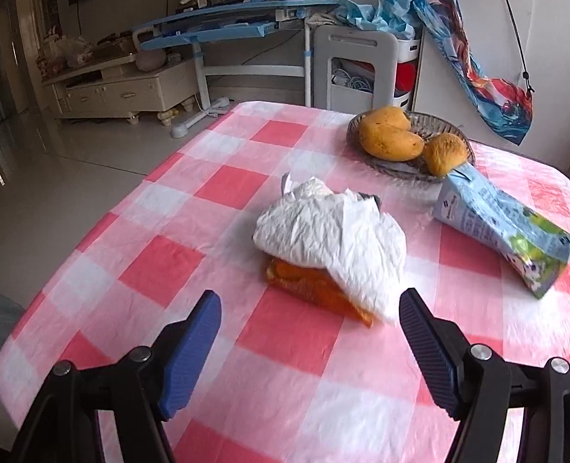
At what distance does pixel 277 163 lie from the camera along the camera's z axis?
0.990 feet

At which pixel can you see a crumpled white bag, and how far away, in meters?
(334,234), 0.166 meters

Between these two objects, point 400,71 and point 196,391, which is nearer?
point 196,391

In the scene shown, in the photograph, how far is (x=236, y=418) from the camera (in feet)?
0.447

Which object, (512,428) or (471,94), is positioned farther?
(471,94)

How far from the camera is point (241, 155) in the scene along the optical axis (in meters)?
0.315

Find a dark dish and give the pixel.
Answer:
(435, 124)

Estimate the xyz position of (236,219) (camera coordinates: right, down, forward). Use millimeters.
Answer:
(-41, -10, 247)

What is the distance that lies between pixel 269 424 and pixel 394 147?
0.843 ft

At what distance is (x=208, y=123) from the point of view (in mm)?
1376

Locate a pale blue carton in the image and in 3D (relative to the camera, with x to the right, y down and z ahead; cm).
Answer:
(497, 224), at (15.3, -0.4, 17.3)

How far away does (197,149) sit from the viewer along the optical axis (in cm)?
32.8

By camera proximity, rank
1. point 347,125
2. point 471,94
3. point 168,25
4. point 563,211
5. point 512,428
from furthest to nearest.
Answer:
point 168,25 → point 471,94 → point 347,125 → point 563,211 → point 512,428

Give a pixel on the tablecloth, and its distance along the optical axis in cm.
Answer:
(291, 359), 16.1 cm

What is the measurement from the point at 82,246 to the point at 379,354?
262 mm

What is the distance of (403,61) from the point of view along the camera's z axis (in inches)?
33.69

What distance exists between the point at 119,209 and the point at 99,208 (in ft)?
3.002

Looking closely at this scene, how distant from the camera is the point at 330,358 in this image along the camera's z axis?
0.522ft

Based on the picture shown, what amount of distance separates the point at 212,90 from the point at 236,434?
5.697 ft

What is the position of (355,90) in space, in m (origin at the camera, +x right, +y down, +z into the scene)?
(0.263, -0.541, 1.015)

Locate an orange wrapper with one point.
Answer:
[310,282]

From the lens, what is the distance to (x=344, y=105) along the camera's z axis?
1.086 metres
